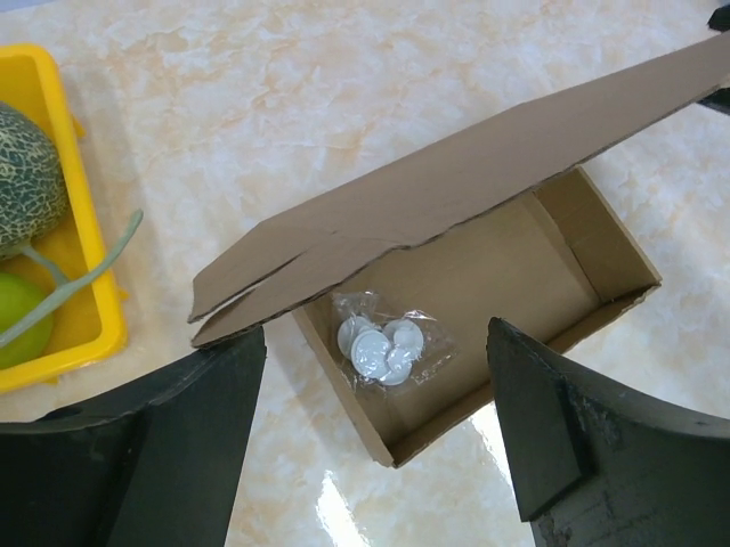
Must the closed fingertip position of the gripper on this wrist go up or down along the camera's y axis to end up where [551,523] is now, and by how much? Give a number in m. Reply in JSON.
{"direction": "down", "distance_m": 0.034}

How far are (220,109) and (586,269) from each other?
14.27 inches

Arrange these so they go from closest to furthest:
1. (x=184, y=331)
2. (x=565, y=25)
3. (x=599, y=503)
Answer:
(x=599, y=503)
(x=184, y=331)
(x=565, y=25)

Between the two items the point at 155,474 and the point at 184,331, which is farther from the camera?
the point at 184,331

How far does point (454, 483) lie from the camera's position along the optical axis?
1.109 ft

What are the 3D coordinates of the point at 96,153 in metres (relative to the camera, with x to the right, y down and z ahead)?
(-0.233, -0.103, 0.374)

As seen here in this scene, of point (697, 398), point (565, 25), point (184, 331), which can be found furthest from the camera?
point (565, 25)

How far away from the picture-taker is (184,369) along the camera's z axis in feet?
0.330

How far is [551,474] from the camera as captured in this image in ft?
0.306

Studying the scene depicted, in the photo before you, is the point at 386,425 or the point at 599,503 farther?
the point at 386,425

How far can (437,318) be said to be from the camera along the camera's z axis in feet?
1.233

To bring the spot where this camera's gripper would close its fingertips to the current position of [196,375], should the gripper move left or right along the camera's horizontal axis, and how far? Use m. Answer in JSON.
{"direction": "left", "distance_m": 0.039}

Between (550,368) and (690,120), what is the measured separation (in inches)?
21.16

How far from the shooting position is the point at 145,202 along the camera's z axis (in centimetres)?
36.8

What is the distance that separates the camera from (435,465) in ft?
1.115

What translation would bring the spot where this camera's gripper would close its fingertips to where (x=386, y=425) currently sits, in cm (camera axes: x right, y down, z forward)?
(1.1, 9.8, 19.4)

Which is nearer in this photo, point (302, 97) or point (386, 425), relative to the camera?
point (386, 425)

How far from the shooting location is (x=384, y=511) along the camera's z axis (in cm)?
32.5

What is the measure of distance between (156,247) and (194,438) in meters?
0.302

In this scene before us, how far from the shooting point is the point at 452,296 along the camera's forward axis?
1.259 feet

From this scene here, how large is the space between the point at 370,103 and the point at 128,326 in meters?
0.292

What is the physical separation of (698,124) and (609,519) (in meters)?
0.570

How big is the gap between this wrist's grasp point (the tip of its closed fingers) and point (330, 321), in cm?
21.4

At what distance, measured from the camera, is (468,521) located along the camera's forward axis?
33.1 centimetres

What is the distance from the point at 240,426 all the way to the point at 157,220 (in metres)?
0.292

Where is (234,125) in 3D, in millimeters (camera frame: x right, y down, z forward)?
(-124, -134, 402)

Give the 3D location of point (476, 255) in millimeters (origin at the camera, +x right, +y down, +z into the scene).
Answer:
(94, -17, 399)
